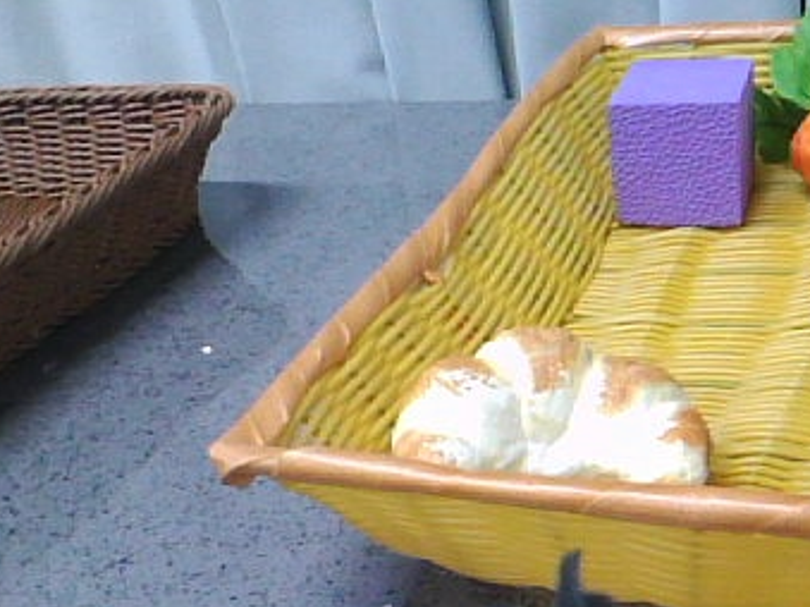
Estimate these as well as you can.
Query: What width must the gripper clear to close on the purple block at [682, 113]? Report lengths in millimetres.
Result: 61
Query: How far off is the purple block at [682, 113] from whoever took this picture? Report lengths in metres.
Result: 0.516
